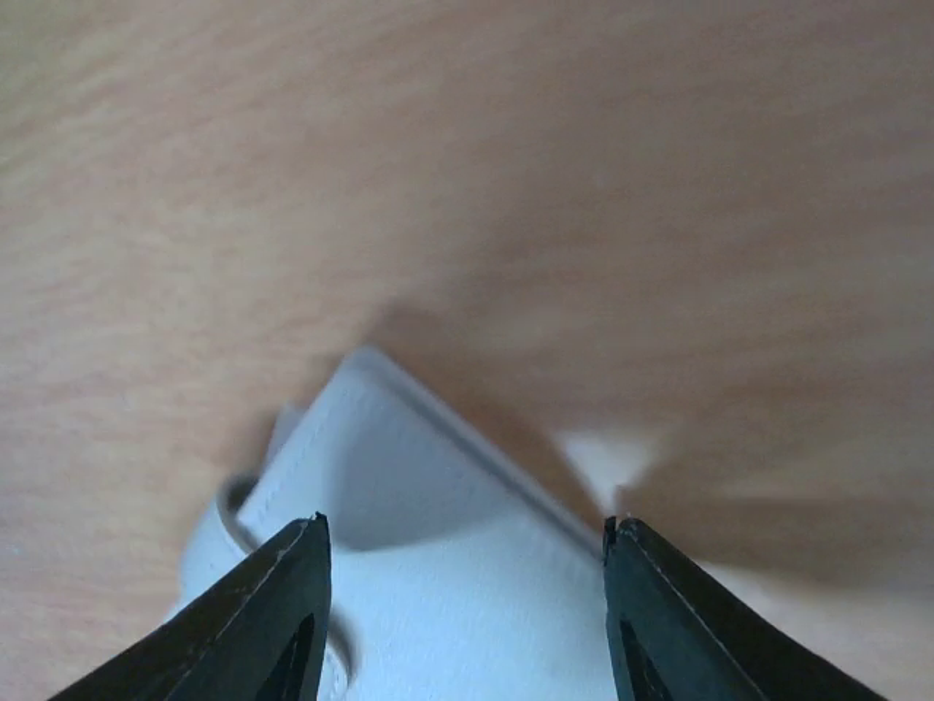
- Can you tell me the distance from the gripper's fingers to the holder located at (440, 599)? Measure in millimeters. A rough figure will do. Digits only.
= 20
